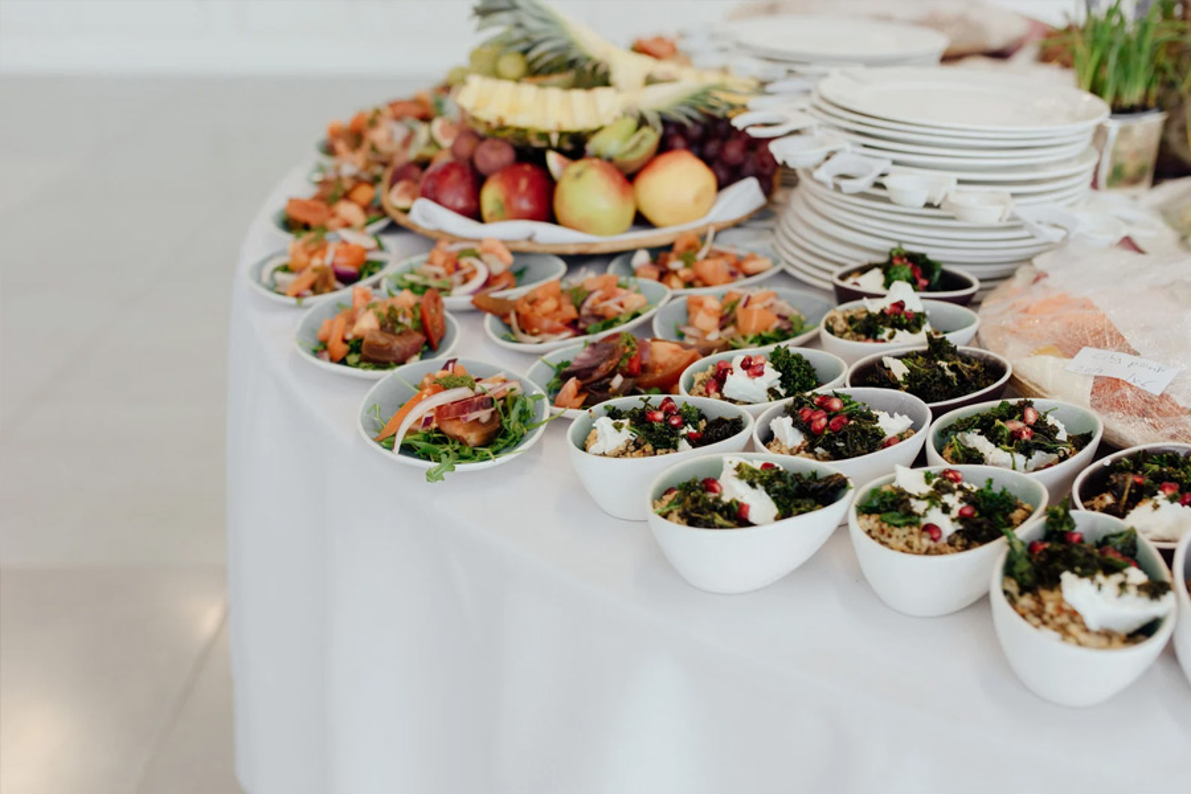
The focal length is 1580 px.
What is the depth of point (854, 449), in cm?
100.2
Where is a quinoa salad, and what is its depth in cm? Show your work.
Pixel: (748, 496)
Endpoints: (654, 506), (847, 486)
Apparent size = √((847 - 654)² + (506 - 486)²) = 194 px
Physical size ≈ 11.7 cm
Distance = focal length × physical size / apparent size = 1580 × 11.7 / 194 = 95.3 cm
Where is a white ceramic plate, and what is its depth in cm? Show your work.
Pixel: (962, 98)
Endpoints: (817, 88), (1108, 111)
Apparent size = √((1108 - 817)² + (111 - 88)²) = 292 px
Physical size ≈ 25.4 cm
Distance = focal length × physical size / apparent size = 1580 × 25.4 / 292 = 137.4 cm
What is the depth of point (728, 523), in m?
0.937
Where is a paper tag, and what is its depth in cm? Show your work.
Pixel: (1124, 368)
Endpoints: (1072, 359), (1173, 379)
Apparent size = √((1173 - 1072)² + (379 - 359)²) = 103 px
Physical size ≈ 6.9 cm
Distance = focal length × physical size / apparent size = 1580 × 6.9 / 103 = 105.8 cm
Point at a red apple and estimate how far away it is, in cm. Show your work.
Pixel: (516, 195)
Endpoints: (481, 203), (553, 187)
Apparent size = √((553 - 481)² + (203 - 187)²) = 74 px
Physical size ≈ 6.9 cm
Distance = focal length × physical size / apparent size = 1580 × 6.9 / 74 = 147.3 cm
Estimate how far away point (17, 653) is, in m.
1.777
